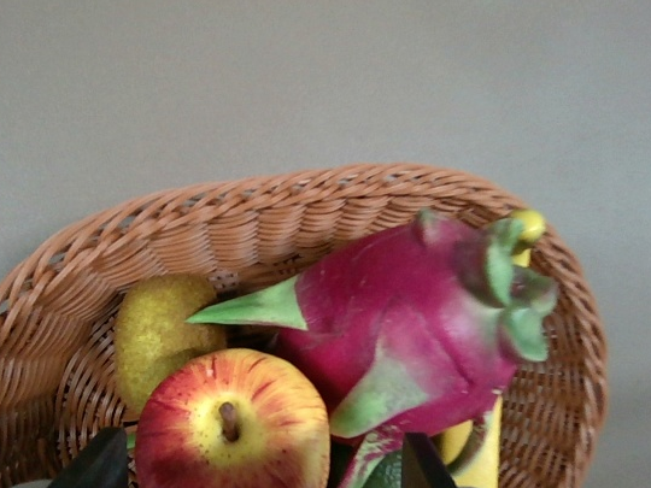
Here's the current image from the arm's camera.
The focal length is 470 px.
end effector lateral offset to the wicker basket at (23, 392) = left: 11.1 cm
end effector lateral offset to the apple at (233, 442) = left: 1.0 cm
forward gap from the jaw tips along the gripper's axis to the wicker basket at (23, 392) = 4.5 cm
